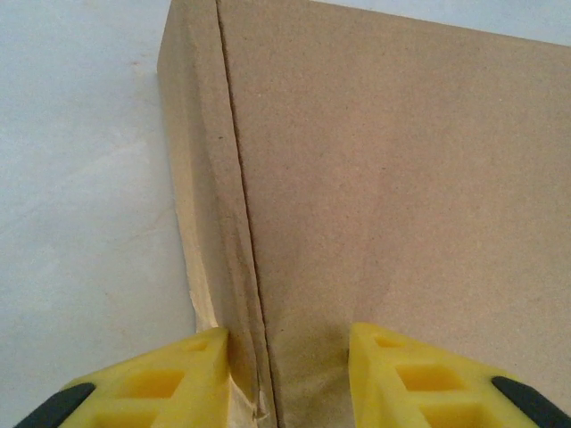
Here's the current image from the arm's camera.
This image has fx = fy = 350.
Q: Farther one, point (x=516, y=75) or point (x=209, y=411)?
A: Point (x=516, y=75)
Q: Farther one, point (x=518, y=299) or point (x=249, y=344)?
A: Point (x=518, y=299)
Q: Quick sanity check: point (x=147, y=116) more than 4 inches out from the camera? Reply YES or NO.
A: YES
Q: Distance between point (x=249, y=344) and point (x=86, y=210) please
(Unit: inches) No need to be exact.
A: 3 inches
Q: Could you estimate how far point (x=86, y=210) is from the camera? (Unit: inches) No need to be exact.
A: 4 inches
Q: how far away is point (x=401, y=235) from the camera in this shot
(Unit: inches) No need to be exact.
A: 4 inches
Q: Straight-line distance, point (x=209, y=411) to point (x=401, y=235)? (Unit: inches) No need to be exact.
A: 3 inches
